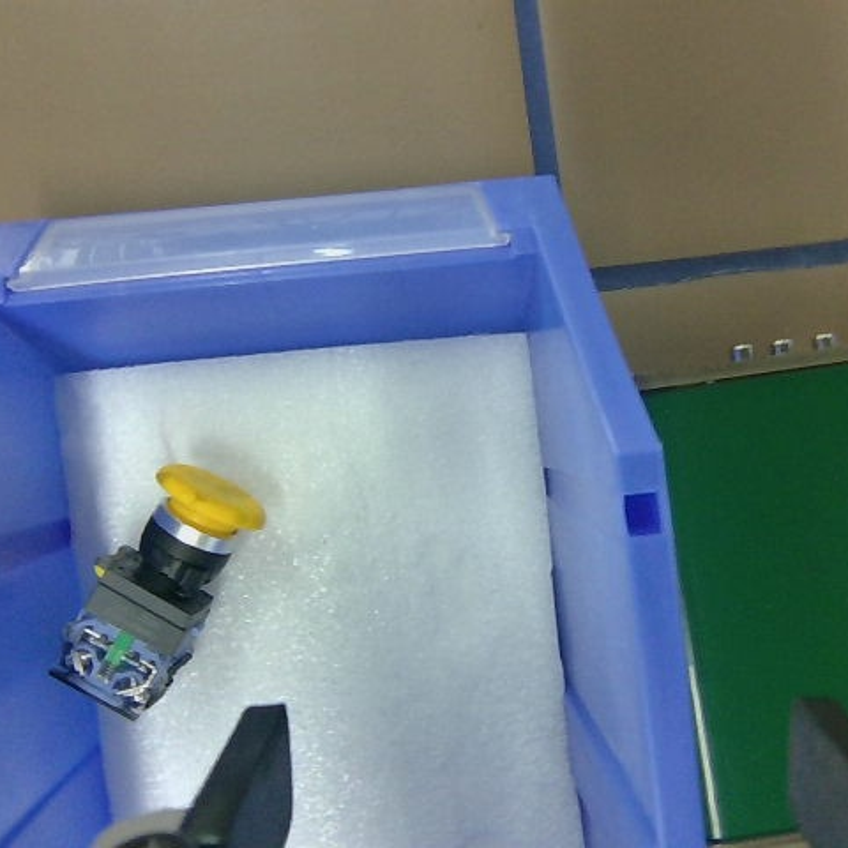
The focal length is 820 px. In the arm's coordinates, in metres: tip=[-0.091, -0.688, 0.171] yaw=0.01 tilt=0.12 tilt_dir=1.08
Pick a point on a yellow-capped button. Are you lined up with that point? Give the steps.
Yellow-capped button: pixel (204, 502)
Going straight down, the gripper lands at: (484, 586)
Error right in the image ≈ -0.092 m
Error up in the image ≈ 0.034 m
Image right, in the arm's axes = (cos(yaw), sin(yaw)) = (cos(0.01), sin(0.01)) = (1.000, 0.010)
Image up, in the arm's axes = (-sin(yaw), cos(yaw)) = (-0.010, 1.000)
Move = error right × image right + error up × image up = -0.092 × (1.000, 0.010) + 0.034 × (-0.010, 1.000) = (-0.092, 0.033) m
Target = tip + move = (-0.091, -0.688) + (-0.092, 0.033) = (-0.183, -0.655) m
Length of the move = √((-0.092)² + 0.033²) = 0.098 m
Lined up (within 0.02 m)? 0.098 ≥ 0.02, so no
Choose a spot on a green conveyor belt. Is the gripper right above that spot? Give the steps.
Green conveyor belt: pixel (824, 484)
Going straight down, the gripper lands at: (484, 586)
Error right in the image ≈ 0.107 m
Error up in the image ≈ 0.037 m
Image right, in the arm's axes = (cos(yaw), sin(yaw)) = (cos(0.01), sin(0.01)) = (1.000, 0.010)
Image up, in the arm's axes = (-sin(yaw), cos(yaw)) = (-0.010, 1.000)
Move = error right × image right + error up × image up = 0.107 × (1.000, 0.010) + 0.037 × (-0.010, 1.000) = (0.107, 0.038) m
Target = tip + move = (-0.091, -0.688) + (0.107, 0.038) = (0.016, -0.650) m
Length of the move = √(0.107² + 0.038²) = 0.114 m
Lined up (within 0.02 m)? 0.114 ≥ 0.02, so no
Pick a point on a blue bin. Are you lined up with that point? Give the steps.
Blue bin: pixel (34, 301)
Going straight down, the gripper lands at: (484, 586)
Error right in the image ≈ -0.140 m
Error up in the image ≈ 0.098 m
Image right, in the arm's axes = (cos(yaw), sin(yaw)) = (cos(0.01), sin(0.01)) = (1.000, 0.010)
Image up, in the arm's axes = (-sin(yaw), cos(yaw)) = (-0.010, 1.000)
Move = error right × image right + error up × image up = -0.140 × (1.000, 0.010) + 0.098 × (-0.010, 1.000) = (-0.141, 0.097) m
Target = tip + move = (-0.091, -0.688) + (-0.141, 0.097) = (-0.232, -0.591) m
Length of the move = √((-0.141)² + 0.097²) = 0.171 m
Lined up (within 0.02 m)? 0.171 ≥ 0.02, so no
